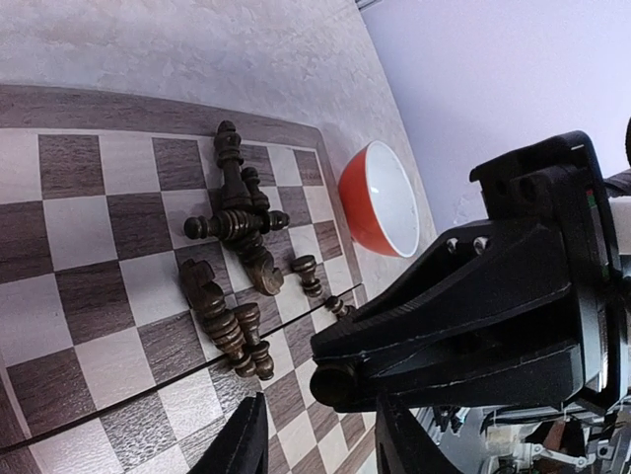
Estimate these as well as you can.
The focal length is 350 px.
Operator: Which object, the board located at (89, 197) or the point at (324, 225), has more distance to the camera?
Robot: The point at (324, 225).
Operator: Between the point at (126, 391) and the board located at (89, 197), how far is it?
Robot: Roughly 8.4 centimetres.
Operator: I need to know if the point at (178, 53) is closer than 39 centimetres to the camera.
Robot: Yes.
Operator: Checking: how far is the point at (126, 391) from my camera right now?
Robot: Roughly 12.2 centimetres.
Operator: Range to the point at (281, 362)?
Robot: Roughly 20.2 centimetres.
